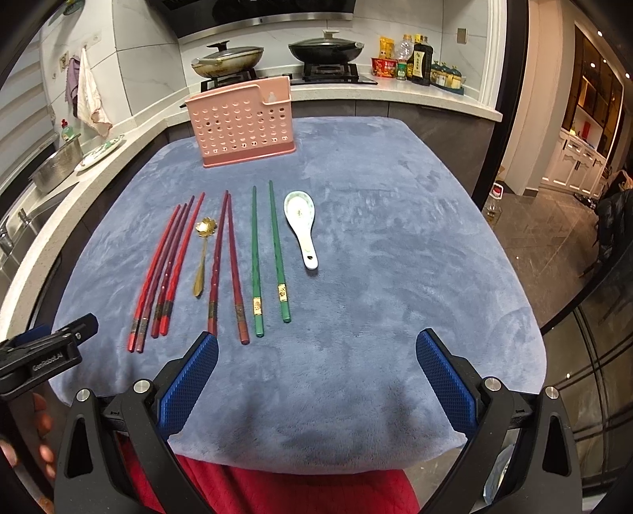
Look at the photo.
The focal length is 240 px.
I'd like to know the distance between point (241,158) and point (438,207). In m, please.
0.355 meters
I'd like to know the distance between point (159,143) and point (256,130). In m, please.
0.542 meters
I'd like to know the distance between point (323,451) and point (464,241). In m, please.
0.282 meters
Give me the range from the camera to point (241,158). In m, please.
0.417 meters
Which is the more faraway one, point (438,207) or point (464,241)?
point (438,207)
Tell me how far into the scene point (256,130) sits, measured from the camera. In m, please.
0.379 meters
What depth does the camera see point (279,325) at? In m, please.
0.219 meters
